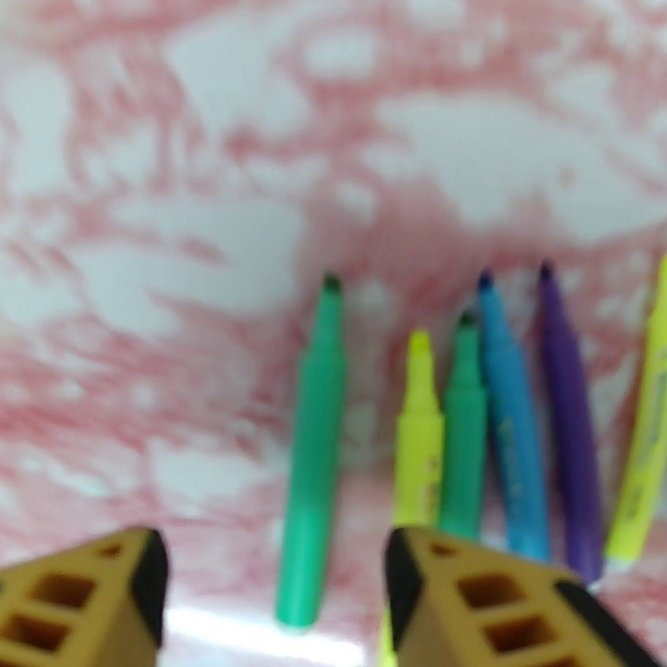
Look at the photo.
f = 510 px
the green pen at x=319, y=407 width (real) = 0.5 inches
distance between the yellow marker at x=420, y=421 and the purple pen at x=575, y=442 = 2.2 inches
